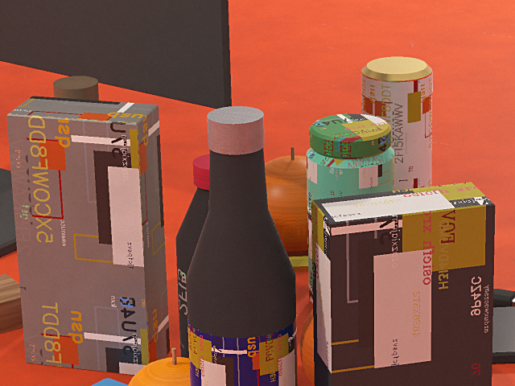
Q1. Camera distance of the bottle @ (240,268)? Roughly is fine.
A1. 1.0 m

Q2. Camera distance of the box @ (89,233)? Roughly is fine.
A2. 1.2 m

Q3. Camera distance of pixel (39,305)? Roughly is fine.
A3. 1.2 m

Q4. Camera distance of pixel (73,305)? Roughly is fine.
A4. 1.2 m

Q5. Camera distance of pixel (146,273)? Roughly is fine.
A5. 1.2 m

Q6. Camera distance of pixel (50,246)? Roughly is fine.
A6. 1.2 m

